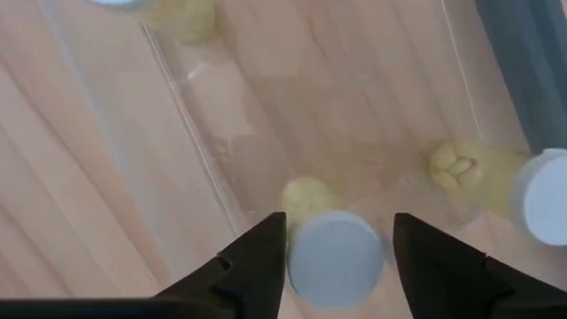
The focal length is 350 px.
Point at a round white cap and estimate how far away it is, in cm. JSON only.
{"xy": [336, 245], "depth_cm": 8.7}
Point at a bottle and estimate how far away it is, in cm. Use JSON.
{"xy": [545, 190], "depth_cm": 8.7}
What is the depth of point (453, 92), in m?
0.149
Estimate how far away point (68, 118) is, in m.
0.140
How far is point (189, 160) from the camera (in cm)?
14.5
